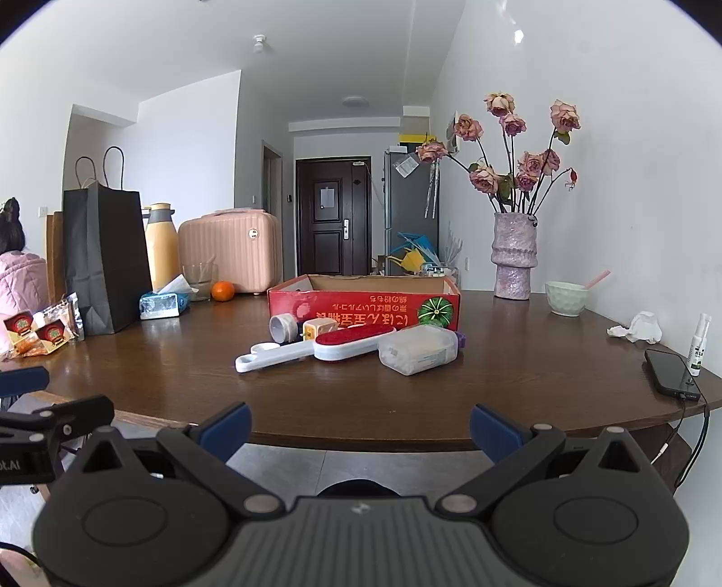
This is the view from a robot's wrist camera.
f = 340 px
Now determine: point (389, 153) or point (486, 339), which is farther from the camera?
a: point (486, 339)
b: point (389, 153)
b

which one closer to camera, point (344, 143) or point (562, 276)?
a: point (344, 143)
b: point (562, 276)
b

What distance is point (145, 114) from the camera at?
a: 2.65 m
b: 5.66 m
a

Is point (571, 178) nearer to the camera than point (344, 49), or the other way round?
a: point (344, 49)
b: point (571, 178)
b

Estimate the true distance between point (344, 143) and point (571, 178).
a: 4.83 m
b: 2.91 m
a

